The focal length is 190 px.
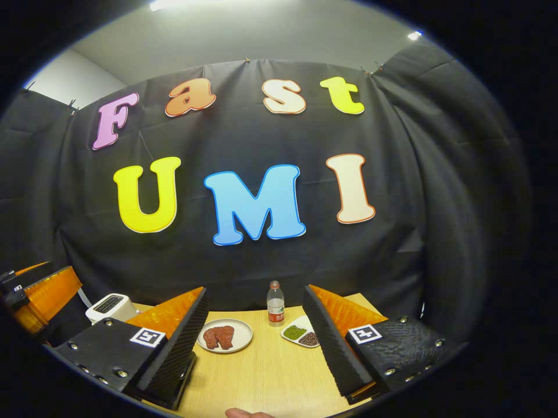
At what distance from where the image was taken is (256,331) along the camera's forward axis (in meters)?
0.547

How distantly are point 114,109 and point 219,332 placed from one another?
1.233m

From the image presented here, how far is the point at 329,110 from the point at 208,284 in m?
0.946

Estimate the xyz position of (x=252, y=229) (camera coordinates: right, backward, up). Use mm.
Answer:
(-90, -648, -81)

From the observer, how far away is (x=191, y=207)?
618 mm

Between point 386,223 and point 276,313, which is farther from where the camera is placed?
point 386,223

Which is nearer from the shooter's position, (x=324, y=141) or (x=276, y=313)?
(x=276, y=313)

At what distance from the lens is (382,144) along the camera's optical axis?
702mm

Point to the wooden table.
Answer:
[263,371]

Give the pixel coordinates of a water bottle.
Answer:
(275,303)

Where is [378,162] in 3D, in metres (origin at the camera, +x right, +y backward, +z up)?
(0.424, -0.700, 0.219)

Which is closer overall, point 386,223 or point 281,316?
point 281,316

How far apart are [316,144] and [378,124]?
0.363 metres

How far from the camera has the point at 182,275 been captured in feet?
2.036

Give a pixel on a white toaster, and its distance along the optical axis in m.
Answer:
(110, 306), 0.344 m

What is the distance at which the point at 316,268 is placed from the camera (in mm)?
691

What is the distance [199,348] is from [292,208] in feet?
2.133

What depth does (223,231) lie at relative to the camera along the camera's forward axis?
2.080 feet

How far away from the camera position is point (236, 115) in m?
0.631

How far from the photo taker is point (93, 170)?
525 mm
